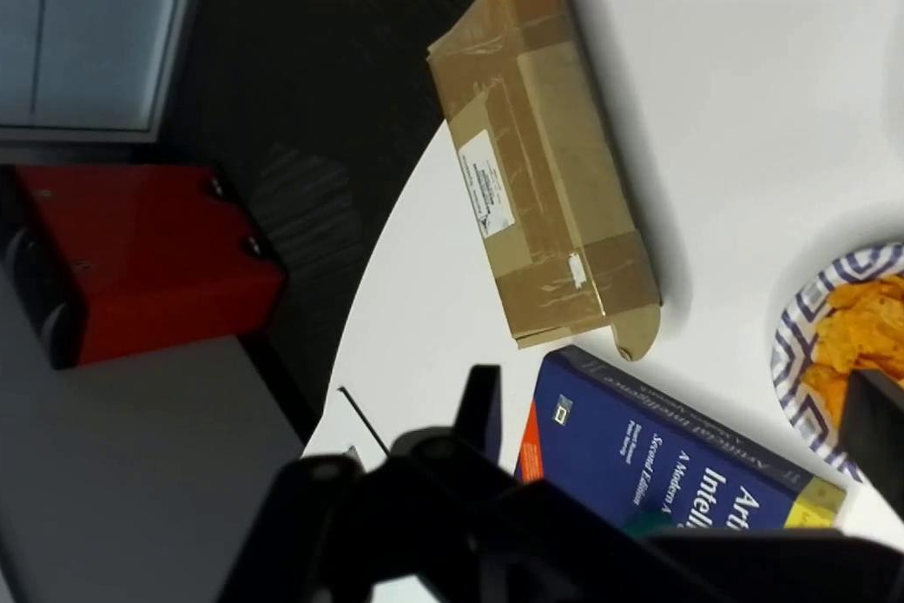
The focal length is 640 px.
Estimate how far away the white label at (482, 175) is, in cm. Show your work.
Real size ≈ 7.7 cm
Endpoints: (471, 139), (499, 231)
Size in the image = √((499 − 471)² + (231 − 139)²) = 96 px
Depth = focal length × real size / size in the image = 640 × 7.7 / 96 = 51.3 cm
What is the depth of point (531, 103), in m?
0.45
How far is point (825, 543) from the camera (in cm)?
9.5
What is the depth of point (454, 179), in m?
0.61
